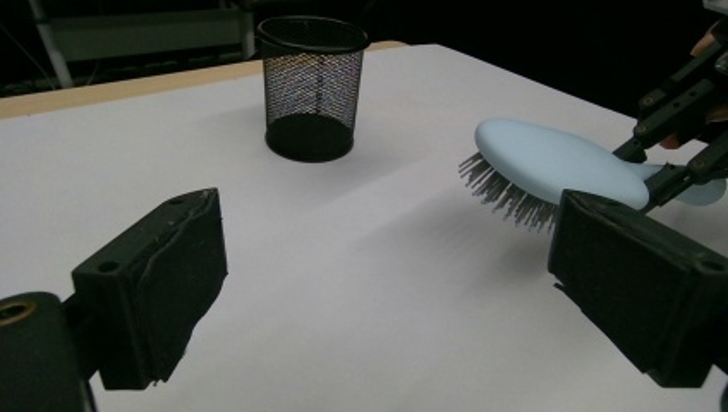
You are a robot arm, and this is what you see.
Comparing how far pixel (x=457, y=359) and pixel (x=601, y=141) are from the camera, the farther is pixel (x=601, y=141).
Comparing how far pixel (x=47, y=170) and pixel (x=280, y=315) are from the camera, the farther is pixel (x=47, y=170).
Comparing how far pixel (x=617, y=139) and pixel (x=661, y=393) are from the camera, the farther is pixel (x=617, y=139).
